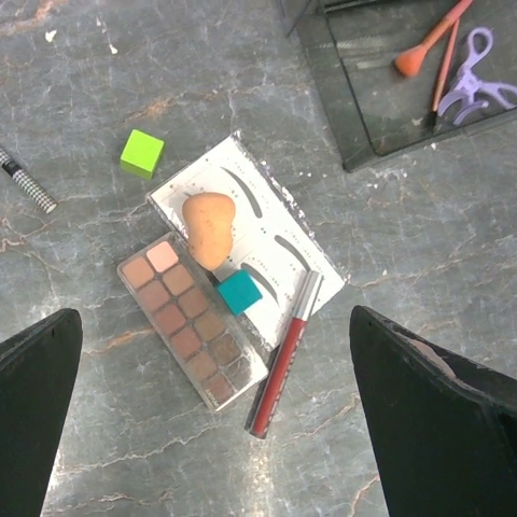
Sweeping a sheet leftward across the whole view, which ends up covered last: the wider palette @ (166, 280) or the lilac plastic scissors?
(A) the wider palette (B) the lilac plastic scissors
(A)
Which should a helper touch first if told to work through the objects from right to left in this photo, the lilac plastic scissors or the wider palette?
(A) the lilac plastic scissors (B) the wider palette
(A)
